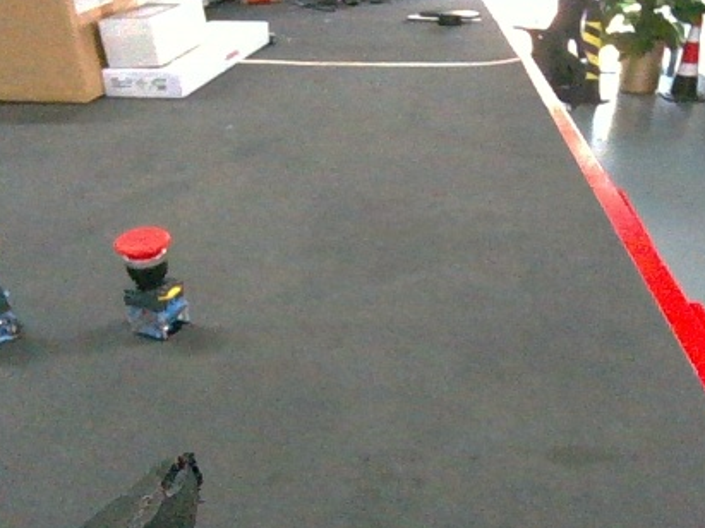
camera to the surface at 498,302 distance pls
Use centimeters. The camera is 58cm from the surface at 498,302.
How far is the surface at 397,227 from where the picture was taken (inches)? It's 29in away.
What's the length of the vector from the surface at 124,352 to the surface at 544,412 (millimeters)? Around 306mm, point to point.
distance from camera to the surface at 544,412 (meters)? Its depth is about 0.44m.
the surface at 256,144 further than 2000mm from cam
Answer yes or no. No
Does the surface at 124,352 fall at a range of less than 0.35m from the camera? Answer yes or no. No
